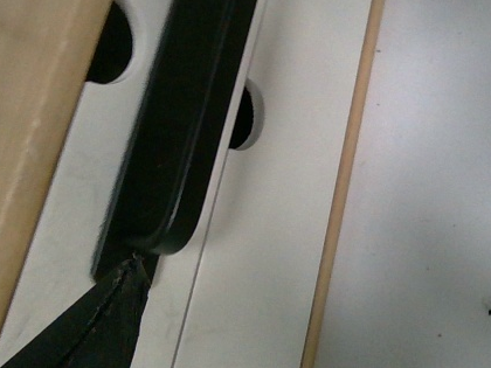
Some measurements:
Sideways adjustment for the handle at (172, 152)? Answer in cm. No need to be exact.
5 centimeters left
How far to go forward till I'm level with the handle at (172, 152)? Answer in cm. No need to be exact.
8 centimeters
